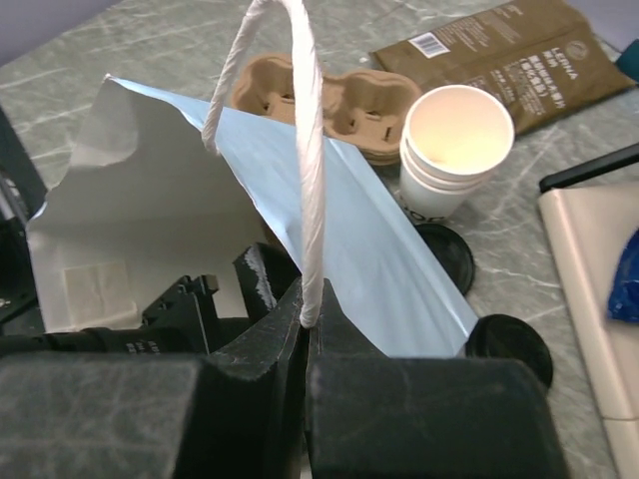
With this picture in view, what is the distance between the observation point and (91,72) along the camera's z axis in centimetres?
54.9

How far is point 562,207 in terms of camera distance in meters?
0.414

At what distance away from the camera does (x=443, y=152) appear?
13.15 inches

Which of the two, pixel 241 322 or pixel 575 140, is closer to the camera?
pixel 241 322

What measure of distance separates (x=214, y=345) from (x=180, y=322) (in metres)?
0.026

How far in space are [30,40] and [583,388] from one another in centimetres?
85.3

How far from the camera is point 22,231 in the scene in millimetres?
471

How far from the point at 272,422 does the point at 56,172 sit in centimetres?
56.7

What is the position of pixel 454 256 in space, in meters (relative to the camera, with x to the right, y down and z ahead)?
(0.137, 0.021, 0.422)

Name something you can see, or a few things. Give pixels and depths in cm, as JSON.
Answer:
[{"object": "cups", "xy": [454, 140], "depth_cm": 33.2}]

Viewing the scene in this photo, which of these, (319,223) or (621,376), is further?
(621,376)

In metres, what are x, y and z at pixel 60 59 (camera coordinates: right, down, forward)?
(-0.385, -0.257, 0.560)

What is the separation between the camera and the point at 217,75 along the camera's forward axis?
1.757 feet

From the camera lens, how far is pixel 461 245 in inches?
16.56

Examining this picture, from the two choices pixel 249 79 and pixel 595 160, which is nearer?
pixel 595 160

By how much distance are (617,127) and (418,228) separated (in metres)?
0.294

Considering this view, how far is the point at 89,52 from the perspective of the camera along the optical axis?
0.562 m

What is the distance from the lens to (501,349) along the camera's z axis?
0.365m
